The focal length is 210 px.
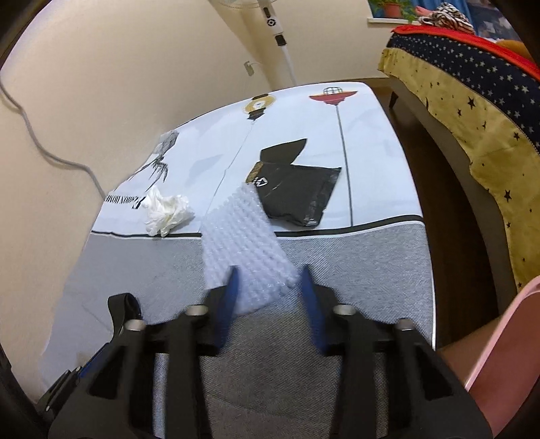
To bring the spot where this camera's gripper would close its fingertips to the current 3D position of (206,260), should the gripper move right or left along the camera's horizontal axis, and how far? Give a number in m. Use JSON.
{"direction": "left", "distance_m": 0.049}

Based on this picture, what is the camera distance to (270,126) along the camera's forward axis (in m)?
0.274

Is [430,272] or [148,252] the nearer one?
[430,272]

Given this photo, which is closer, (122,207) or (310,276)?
(310,276)

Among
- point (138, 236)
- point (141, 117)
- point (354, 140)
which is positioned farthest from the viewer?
point (141, 117)

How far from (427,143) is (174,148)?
92.6cm

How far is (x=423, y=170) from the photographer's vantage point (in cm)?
58.9

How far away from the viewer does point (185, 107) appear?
535 millimetres

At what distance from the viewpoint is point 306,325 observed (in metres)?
0.107

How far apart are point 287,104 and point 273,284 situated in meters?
0.292

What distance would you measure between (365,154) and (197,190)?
190 millimetres

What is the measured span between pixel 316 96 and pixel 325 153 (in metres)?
0.171

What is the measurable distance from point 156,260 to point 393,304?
0.206 metres

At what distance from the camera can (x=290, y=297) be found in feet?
0.395

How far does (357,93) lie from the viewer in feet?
0.852

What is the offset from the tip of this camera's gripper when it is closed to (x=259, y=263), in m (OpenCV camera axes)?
(-0.008, -0.010, 0.002)

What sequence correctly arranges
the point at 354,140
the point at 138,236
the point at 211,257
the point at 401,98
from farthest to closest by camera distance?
the point at 401,98 > the point at 138,236 > the point at 354,140 > the point at 211,257

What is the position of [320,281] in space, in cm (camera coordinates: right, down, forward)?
(3.0, 3.6, 12.0)

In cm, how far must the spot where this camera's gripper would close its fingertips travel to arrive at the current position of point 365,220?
7.4

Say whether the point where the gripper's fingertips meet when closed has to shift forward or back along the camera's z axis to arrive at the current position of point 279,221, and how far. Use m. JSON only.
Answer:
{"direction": "forward", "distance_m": 0.033}

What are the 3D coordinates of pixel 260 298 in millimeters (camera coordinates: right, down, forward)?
(-6, 48, 124)

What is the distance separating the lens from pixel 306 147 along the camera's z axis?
209mm

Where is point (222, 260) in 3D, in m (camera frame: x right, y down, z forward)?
(-0.033, 0.027, 0.142)

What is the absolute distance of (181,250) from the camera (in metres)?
0.183

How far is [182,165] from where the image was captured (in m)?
0.306

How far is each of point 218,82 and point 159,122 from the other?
1.273ft

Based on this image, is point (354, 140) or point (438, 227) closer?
point (354, 140)
